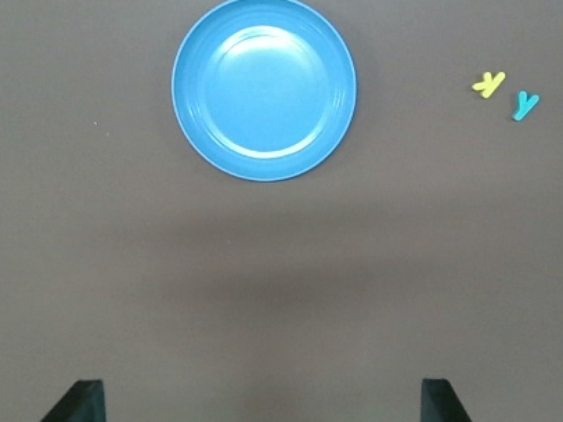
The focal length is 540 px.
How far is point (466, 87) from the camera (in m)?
0.598
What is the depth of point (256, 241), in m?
0.634
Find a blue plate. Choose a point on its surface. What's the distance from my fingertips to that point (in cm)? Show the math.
Where the fingertips would meet: at (265, 391), depth ≈ 16.4 cm
Blue plate: at (264, 75), depth ≈ 58.6 cm
Ahead = object depth − fingertip depth = 58.6 − 16.4 = 42.2 cm
Right of the fingertips ≈ -2.7 cm
Down from the fingertips ≈ -18.6 cm
Distance = √(ahead² + right² + down²) = √(42.2² + (-2.7)² + (-18.6)²) = 46.2 cm
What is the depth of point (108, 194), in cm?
62.1
